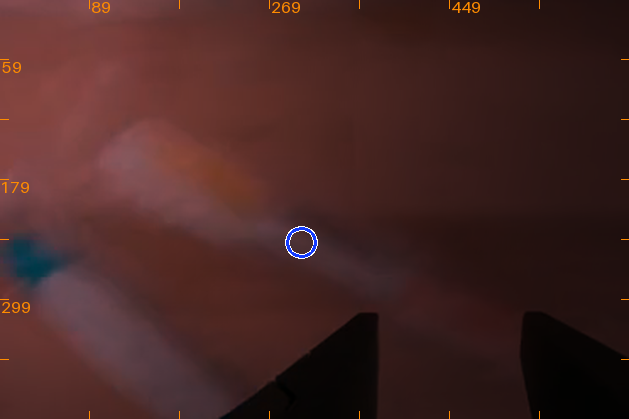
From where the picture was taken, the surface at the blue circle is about 12.8 cm away.
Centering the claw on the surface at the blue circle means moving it 3.2 cm to the left and 1.0 cm up.
